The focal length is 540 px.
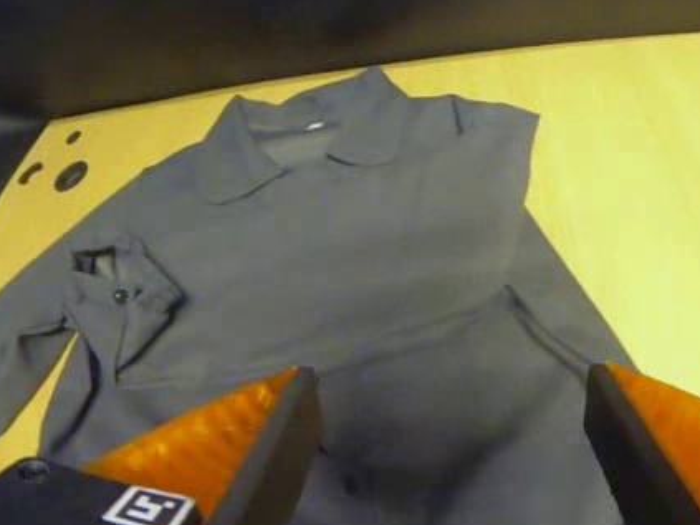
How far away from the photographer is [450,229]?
41.0 centimetres

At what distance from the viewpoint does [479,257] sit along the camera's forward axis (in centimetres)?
38.3

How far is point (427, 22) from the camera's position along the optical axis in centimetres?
48.6

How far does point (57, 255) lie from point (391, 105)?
0.418 m

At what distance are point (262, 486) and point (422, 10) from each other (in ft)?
1.654

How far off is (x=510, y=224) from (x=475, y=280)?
0.060 metres

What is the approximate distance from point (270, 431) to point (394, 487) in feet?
0.740

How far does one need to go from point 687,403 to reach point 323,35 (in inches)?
20.46

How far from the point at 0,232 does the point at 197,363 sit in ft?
1.340

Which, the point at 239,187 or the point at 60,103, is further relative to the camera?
the point at 60,103

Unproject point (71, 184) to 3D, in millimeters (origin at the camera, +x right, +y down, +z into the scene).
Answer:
(-360, -91, 612)

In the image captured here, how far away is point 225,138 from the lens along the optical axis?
550 mm

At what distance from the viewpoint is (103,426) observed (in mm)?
391

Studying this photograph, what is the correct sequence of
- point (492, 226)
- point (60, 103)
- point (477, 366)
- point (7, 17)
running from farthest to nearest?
point (60, 103), point (7, 17), point (492, 226), point (477, 366)

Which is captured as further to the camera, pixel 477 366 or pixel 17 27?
pixel 17 27

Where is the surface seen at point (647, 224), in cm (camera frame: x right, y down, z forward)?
(23.3, -2.5, 37.2)

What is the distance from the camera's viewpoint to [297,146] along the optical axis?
525mm

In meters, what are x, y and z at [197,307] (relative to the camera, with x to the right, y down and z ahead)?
(-0.130, 0.047, 0.442)

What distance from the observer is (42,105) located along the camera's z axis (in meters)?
0.627

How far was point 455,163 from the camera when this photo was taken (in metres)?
0.451

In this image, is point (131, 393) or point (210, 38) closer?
point (131, 393)

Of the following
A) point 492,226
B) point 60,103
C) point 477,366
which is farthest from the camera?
point 60,103

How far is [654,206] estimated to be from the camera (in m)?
0.379
